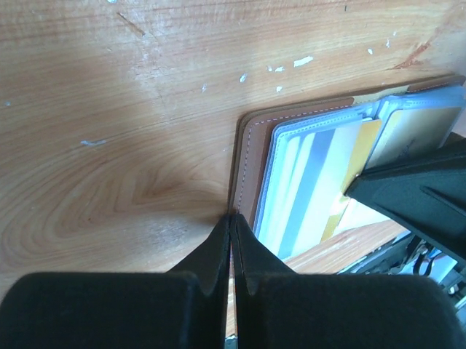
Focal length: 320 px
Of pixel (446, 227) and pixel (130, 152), pixel (130, 152) is lower.
